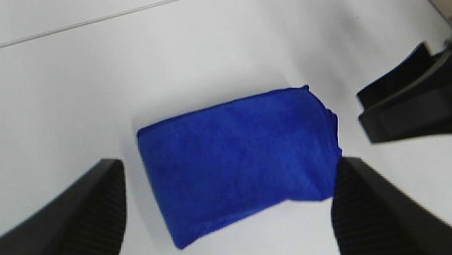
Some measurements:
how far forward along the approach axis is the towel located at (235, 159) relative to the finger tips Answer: 222 mm.
